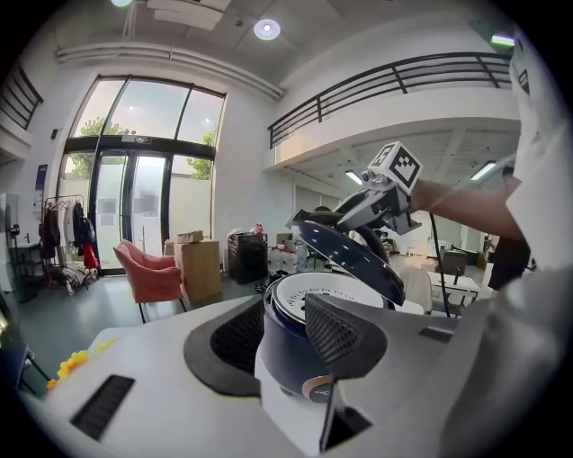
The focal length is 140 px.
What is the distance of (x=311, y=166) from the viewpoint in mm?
3677

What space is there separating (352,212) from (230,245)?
2496 mm

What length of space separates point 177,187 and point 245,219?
66.25 inches

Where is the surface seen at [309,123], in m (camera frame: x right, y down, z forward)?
(0.501, -2.240, 2.444)

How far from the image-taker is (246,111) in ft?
9.523

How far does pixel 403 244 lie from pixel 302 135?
6525mm

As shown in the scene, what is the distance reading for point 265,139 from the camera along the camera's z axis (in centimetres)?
335.6

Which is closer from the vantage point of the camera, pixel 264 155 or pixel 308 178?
pixel 264 155

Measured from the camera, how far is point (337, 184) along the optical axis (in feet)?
17.405

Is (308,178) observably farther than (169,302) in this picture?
Yes

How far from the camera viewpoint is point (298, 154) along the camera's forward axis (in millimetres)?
2493

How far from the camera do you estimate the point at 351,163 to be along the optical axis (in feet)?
10.406

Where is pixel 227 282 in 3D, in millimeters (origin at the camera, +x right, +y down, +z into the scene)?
(-1102, 990, 2311)

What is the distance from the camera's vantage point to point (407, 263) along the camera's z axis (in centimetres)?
397.3

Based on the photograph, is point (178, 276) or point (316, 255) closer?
point (178, 276)

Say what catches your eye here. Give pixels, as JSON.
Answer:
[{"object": "rice cooker", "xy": [287, 359]}]

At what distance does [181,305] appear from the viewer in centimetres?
143.6

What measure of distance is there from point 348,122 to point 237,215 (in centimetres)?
287.3
